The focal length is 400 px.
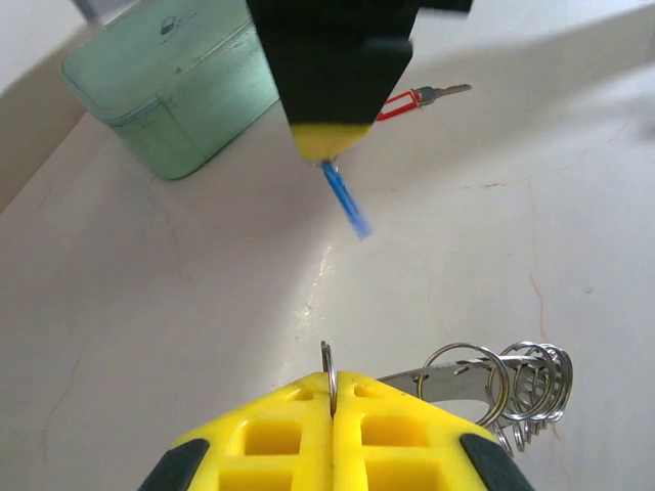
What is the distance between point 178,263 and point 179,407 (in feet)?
0.423

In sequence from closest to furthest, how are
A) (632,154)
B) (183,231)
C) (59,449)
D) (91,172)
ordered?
(632,154) → (59,449) → (183,231) → (91,172)

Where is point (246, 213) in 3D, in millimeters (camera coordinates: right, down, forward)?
(-75, -29, 367)

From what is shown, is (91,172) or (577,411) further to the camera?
(91,172)

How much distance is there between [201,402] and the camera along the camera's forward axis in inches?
11.02

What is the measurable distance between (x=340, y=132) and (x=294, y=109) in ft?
0.073

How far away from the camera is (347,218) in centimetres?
32.3

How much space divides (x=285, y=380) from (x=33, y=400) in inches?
8.96

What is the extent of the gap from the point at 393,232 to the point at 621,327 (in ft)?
0.497

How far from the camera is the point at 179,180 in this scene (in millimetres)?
427

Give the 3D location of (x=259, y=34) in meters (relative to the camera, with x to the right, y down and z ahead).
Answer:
(-0.024, -0.073, 0.138)

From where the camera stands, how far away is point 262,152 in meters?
0.406

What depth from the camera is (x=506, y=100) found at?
338 mm

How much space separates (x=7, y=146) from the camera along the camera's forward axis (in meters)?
0.548

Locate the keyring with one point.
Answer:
(466, 376)

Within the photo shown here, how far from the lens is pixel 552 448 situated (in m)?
0.203

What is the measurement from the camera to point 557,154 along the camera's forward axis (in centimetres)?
29.4

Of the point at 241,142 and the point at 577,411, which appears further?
the point at 241,142
